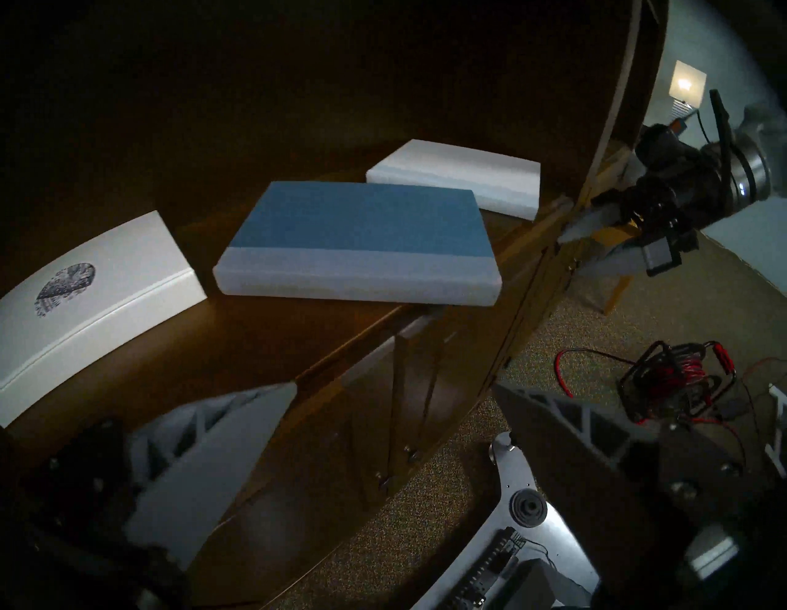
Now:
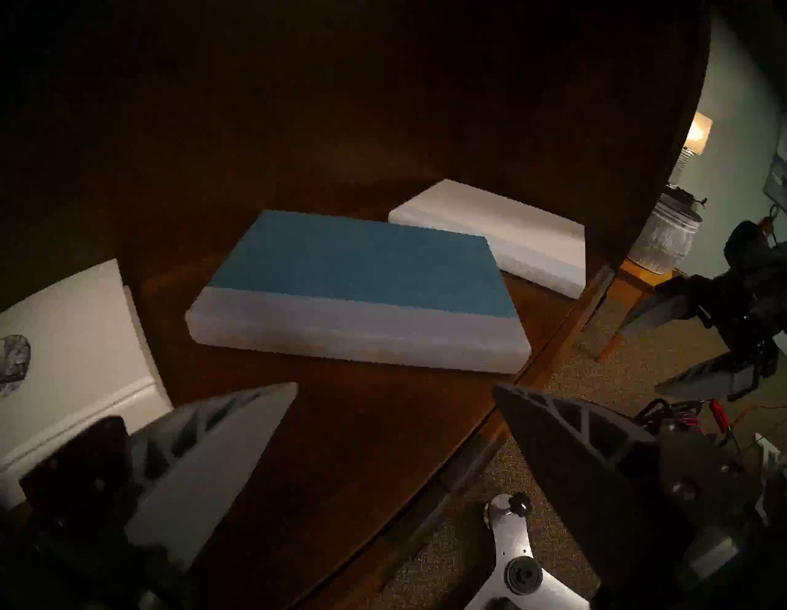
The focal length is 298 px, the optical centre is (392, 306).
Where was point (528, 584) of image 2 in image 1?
[533, 516]
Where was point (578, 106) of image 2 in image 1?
[526, 60]
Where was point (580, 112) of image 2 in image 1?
[528, 65]
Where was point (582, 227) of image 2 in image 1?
[538, 164]
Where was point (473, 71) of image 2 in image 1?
[433, 41]
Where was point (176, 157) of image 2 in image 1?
[197, 133]
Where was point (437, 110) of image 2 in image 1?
[404, 78]
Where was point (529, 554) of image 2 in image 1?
[533, 486]
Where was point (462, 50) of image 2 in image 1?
[420, 26]
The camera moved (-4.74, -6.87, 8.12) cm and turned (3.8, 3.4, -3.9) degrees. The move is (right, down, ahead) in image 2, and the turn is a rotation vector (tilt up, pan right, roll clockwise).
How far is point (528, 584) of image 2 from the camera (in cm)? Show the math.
Same point in image 1: (533, 516)
Lens distortion: too large to triangulate
Depth: about 57.8 cm
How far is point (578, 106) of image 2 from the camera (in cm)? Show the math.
Same point in image 1: (526, 60)
Lens distortion: too large to triangulate
Depth: about 36.5 cm
